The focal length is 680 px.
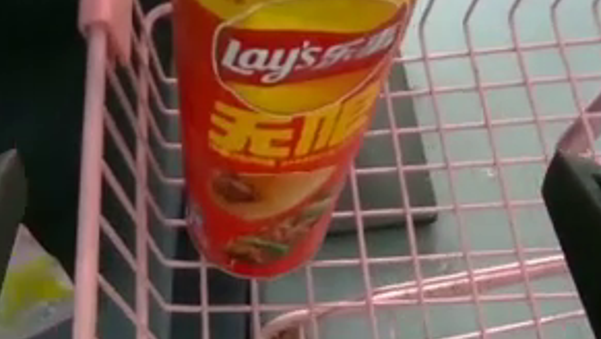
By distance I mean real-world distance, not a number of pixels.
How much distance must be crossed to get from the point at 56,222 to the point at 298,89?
31.5cm

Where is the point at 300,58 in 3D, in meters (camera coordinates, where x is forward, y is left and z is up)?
(0.164, 0.001, 0.026)

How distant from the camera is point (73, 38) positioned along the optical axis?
19.43 inches

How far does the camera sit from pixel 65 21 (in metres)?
0.48

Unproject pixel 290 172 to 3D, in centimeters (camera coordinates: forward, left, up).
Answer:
(21.6, 0.4, -0.1)

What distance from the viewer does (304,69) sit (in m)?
0.17

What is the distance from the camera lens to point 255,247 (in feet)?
0.88

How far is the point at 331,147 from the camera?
210 millimetres

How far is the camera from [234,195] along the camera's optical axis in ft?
0.76

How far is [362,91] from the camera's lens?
19.1 cm

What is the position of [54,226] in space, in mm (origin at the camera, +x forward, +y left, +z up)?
(438, 166, -38)

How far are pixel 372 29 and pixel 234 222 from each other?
0.11 m

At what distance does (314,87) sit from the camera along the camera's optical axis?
6.98 inches

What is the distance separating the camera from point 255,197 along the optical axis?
0.23 meters
